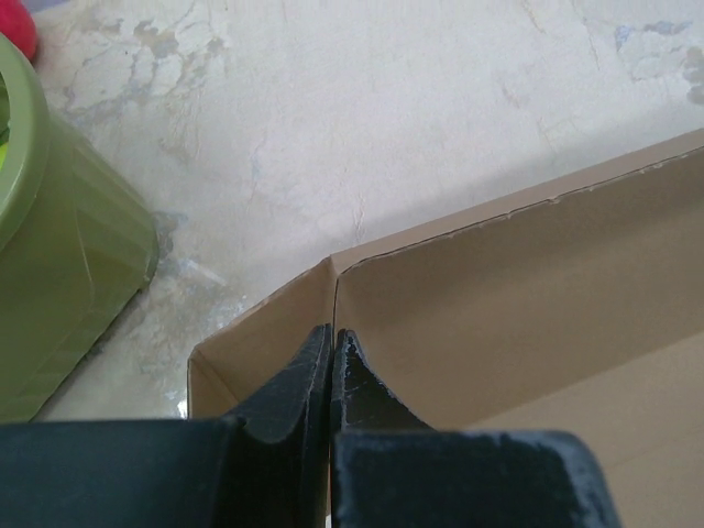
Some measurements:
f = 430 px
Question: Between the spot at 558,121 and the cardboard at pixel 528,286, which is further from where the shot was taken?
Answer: The spot at 558,121.

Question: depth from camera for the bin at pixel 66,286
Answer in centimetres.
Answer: Around 23 cm.

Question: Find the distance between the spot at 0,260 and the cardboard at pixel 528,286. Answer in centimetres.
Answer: Around 24 cm.

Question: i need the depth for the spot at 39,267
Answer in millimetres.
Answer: Around 201 mm.

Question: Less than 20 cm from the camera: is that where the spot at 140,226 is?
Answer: No.

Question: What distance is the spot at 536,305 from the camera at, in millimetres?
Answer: Around 238 mm.

